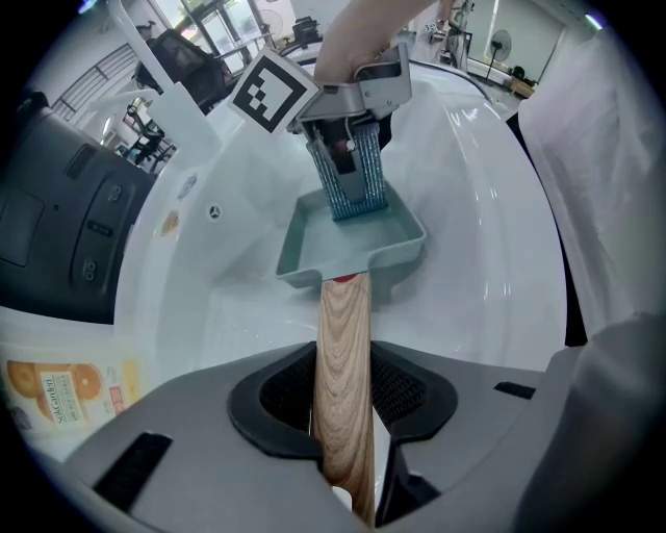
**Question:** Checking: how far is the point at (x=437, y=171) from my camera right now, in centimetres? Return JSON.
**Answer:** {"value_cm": 19.5}

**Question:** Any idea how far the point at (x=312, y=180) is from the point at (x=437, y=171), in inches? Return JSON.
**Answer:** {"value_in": 9.2}

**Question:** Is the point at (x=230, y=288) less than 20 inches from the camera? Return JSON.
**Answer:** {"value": true}

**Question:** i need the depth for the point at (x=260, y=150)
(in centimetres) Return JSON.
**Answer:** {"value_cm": 22.1}

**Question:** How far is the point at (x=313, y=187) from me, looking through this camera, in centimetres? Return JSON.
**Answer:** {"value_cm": 29.7}

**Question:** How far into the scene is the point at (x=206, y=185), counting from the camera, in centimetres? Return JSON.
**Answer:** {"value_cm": 15.4}

